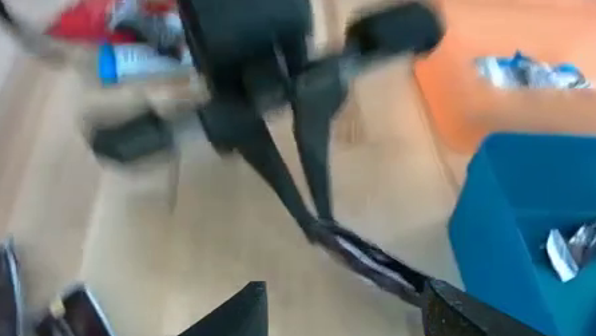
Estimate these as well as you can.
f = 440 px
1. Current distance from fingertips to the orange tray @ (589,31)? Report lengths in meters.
Roughly 0.412 m
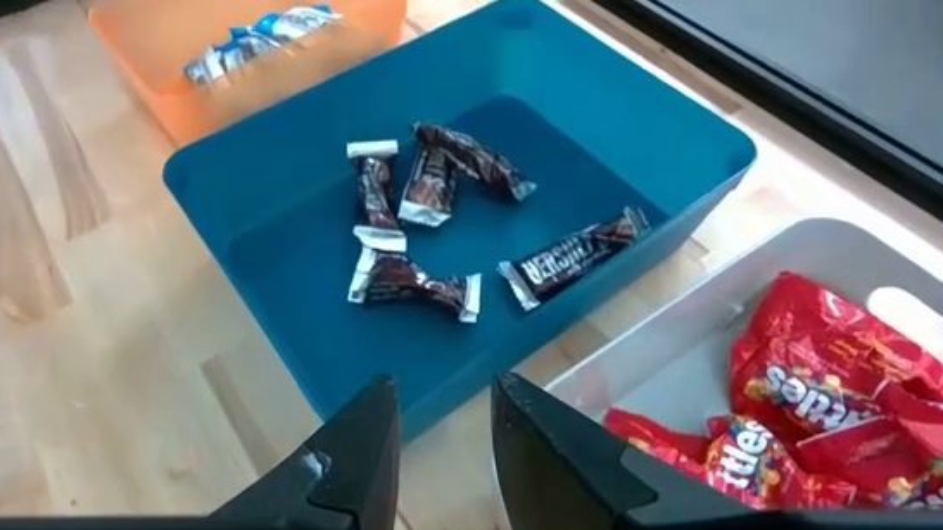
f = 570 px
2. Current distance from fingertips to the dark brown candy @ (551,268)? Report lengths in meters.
Roughly 0.216 m
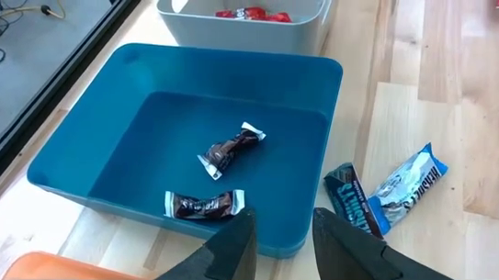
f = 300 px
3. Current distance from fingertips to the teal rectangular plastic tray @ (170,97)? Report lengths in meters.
Roughly 0.313 m
